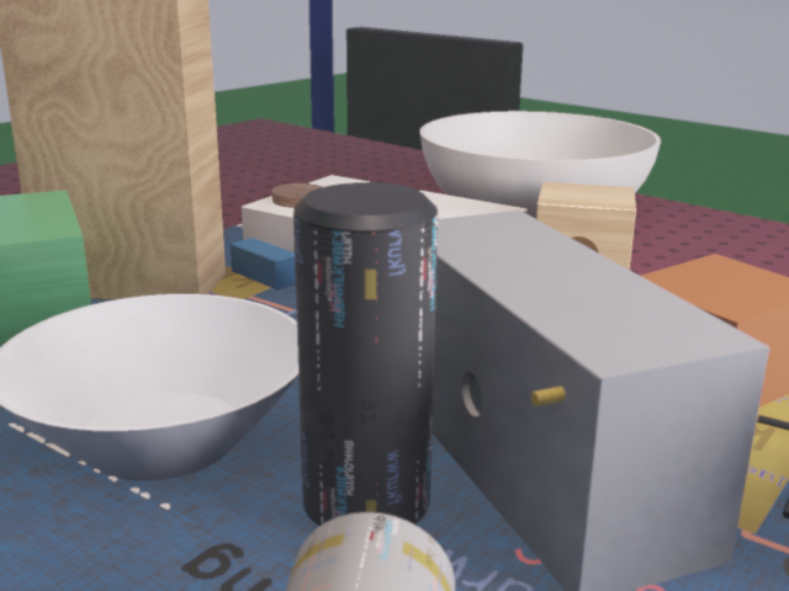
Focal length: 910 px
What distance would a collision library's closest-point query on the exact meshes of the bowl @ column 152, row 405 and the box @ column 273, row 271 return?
12.9 cm
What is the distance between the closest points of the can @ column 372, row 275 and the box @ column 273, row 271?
22.9 cm
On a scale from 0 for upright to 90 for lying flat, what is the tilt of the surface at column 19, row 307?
0°
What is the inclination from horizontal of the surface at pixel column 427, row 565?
44°
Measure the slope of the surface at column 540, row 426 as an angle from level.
90°
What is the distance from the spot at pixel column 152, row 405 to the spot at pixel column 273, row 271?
17.7 cm
